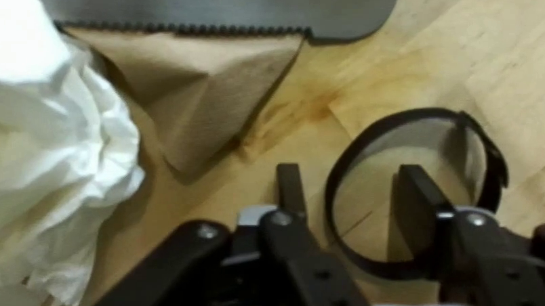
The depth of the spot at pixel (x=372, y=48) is 16.3 cm.
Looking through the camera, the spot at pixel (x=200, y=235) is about 11.6 cm away.
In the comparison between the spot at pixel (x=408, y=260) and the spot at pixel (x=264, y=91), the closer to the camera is the spot at pixel (x=264, y=91).
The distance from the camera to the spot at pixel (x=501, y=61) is 17.1 cm.
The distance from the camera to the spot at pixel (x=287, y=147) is 16.7 cm.
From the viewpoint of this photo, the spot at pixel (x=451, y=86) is 17.1 cm away.
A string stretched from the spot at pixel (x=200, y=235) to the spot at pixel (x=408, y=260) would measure 9.8 cm.
